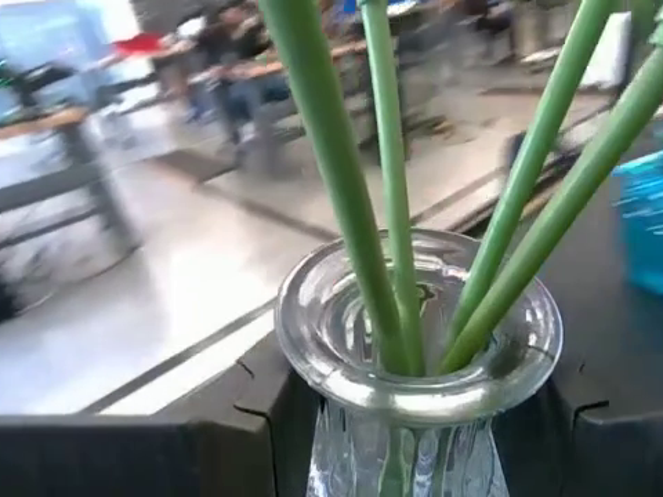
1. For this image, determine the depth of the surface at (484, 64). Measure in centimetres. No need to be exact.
526 cm
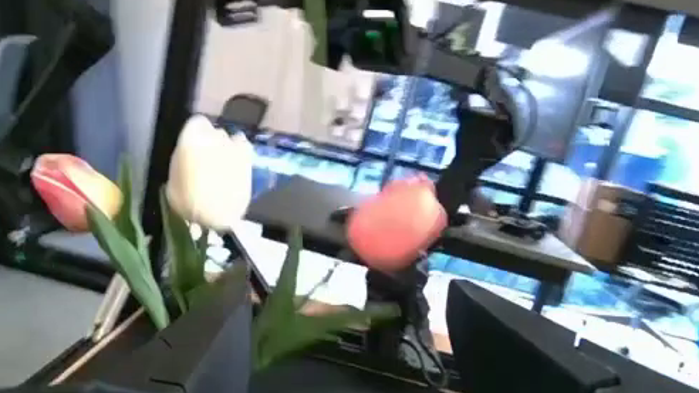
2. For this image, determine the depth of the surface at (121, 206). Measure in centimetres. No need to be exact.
26 cm
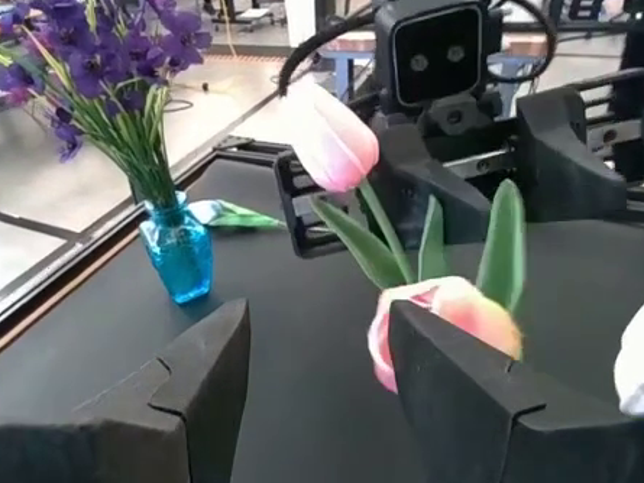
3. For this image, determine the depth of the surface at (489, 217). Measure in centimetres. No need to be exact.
16 cm
